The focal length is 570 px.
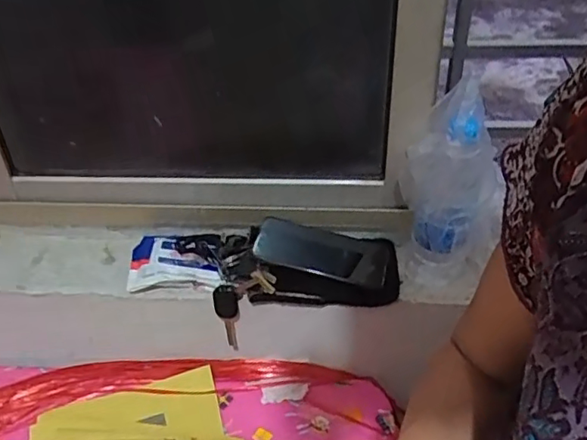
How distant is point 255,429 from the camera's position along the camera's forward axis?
0.71m

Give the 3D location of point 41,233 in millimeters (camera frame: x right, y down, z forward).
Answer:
(-369, 21, 838)

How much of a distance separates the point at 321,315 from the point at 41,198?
1.389 ft

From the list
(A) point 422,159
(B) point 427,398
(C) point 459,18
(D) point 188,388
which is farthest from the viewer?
(D) point 188,388

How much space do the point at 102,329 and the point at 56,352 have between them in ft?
0.28

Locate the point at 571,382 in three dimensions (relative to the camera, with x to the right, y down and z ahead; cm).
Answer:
(11.6, 6.7, 23.8)

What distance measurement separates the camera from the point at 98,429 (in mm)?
715

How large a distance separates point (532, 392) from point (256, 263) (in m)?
0.48

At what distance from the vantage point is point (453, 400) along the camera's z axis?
1.242 ft

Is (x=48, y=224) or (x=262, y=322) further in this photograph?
(x=48, y=224)

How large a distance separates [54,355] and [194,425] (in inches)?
9.82

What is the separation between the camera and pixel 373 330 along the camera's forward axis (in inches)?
28.37

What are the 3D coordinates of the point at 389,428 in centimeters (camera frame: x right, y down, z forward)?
(11.9, 25.8, 70.9)

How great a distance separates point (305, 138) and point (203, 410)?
42.2 centimetres

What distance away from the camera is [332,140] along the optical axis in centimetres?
93.1

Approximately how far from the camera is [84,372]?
784 mm

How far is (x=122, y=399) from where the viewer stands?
2.484 ft

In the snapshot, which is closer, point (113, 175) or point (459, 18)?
point (459, 18)

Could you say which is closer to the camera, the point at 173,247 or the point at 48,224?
the point at 173,247

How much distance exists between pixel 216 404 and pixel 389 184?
0.36 meters

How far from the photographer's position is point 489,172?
596mm

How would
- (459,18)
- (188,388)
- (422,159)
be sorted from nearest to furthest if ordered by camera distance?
(422,159), (459,18), (188,388)

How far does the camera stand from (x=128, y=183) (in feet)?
2.54
